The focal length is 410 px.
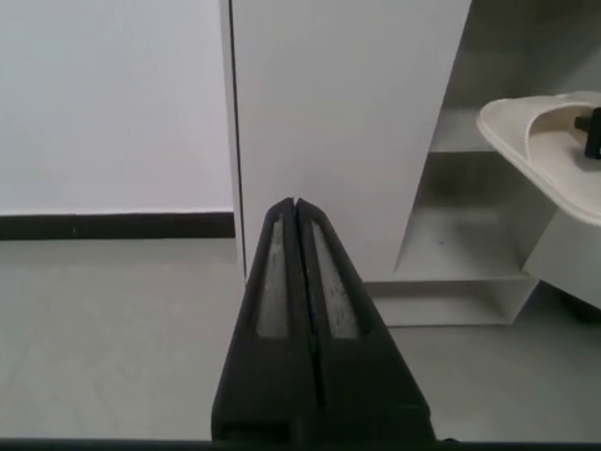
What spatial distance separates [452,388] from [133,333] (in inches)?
18.25

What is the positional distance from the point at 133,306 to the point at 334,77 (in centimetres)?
46.7

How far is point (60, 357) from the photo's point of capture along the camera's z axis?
21.77 inches

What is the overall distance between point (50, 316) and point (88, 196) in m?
0.204

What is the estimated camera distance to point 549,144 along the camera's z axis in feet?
1.144

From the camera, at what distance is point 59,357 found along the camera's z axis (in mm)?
553

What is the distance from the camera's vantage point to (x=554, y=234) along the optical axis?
1.716 ft

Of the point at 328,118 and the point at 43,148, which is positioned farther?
the point at 43,148

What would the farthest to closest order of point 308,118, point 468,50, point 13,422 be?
point 468,50 → point 13,422 → point 308,118

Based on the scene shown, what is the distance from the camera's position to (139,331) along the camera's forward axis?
1.945 ft

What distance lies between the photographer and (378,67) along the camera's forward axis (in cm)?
36.7

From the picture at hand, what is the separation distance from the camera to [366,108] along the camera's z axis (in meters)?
0.390

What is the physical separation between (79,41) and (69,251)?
35.6 cm

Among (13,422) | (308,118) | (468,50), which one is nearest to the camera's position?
(308,118)

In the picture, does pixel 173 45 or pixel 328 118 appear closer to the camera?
pixel 328 118

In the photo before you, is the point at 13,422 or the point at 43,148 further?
the point at 43,148

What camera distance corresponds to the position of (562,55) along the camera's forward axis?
0.519m

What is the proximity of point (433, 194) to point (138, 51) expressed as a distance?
496 millimetres

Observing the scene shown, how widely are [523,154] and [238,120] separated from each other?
242 mm

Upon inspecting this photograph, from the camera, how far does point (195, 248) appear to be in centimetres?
70.8

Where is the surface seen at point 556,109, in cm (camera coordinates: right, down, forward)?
(20.6, -9.4, 34.9)

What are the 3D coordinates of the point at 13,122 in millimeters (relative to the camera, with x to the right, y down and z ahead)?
(-434, -157, 575)

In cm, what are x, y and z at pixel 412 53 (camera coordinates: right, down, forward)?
(9.6, -14.9, 36.3)
